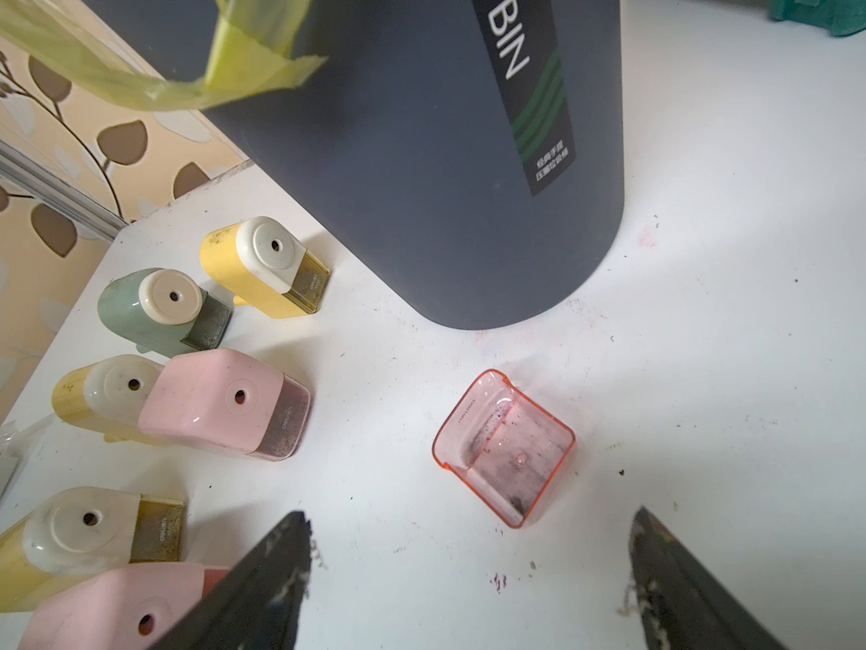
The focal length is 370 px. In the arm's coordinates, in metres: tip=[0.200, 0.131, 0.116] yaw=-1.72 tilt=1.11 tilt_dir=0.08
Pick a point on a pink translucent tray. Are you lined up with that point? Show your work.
Pink translucent tray: at (502, 444)
Going straight down, the gripper lands at: (566, 566)
Gap right in the picture ~ -0.029 m
Gap up in the picture ~ 0.057 m
Picture right, in the arm's axes = (cos(yaw), sin(yaw)) = (cos(-1.72), sin(-1.72)) = (-0.149, -0.989)
Picture up, in the arm's axes = (-sin(yaw), cos(yaw)) = (0.989, -0.149)
Move = gap right * picture right + gap up * picture up = -0.029 * (-0.149, -0.989) + 0.057 * (0.989, -0.149) = (0.061, 0.020) m
New position = tip + move = (0.200, 0.131) + (0.061, 0.020) = (0.261, 0.151) m
Distance to move = sqrt(0.061**2 + 0.020**2) = 0.064 m
Lined up (within 0.02 m)? 0.064 >= 0.02, so no
